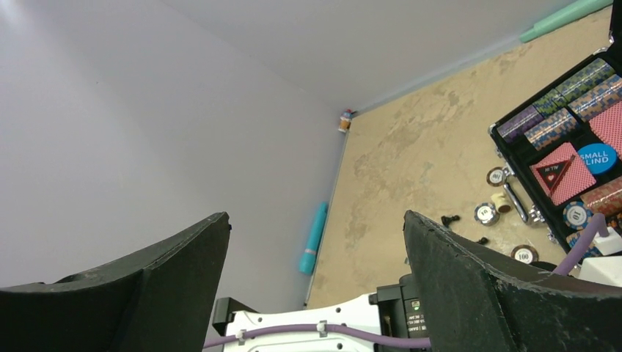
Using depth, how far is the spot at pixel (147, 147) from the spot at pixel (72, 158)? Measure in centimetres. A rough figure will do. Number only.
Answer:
15
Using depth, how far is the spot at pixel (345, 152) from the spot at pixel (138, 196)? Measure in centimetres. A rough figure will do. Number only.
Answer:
62
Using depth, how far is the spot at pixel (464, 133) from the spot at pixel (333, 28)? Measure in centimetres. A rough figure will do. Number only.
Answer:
41
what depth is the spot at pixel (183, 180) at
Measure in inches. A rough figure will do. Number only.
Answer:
33
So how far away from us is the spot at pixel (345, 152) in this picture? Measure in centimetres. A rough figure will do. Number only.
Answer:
106
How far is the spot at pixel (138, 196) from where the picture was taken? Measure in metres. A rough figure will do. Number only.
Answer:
0.77
